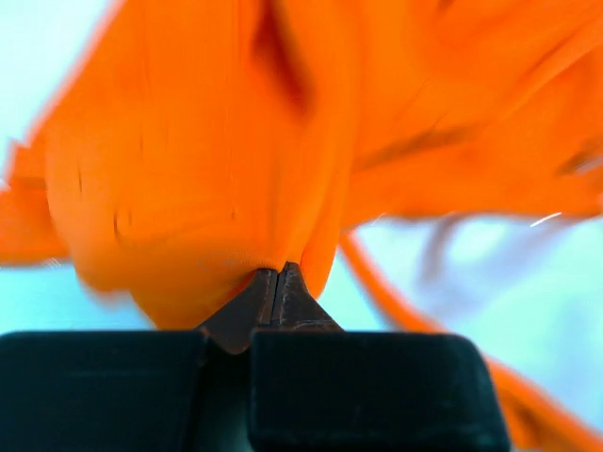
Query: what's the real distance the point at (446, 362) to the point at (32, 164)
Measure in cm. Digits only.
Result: 28.8
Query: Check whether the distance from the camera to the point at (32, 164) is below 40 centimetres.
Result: yes
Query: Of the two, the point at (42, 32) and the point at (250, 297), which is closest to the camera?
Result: point at (250, 297)
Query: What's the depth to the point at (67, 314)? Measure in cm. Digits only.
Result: 25.9
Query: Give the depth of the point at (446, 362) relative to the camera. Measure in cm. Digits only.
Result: 3.3
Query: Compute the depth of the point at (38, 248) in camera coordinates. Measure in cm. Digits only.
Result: 25.0
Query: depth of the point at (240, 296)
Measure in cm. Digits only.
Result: 10.5
